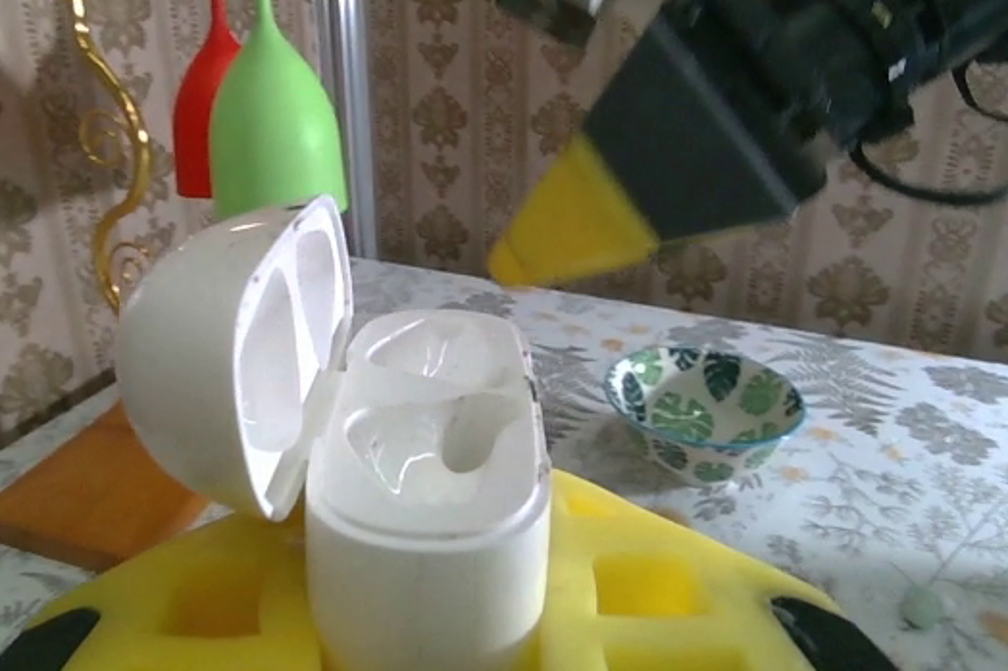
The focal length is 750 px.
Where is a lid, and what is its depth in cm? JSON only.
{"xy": [224, 358], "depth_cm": 5.9}
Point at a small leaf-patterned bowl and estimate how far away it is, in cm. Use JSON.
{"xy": [703, 408], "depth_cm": 52.7}
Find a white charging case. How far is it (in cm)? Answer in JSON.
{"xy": [428, 523], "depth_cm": 5.4}
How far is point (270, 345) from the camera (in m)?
0.067
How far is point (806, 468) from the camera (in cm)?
49.1
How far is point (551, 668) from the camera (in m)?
0.055
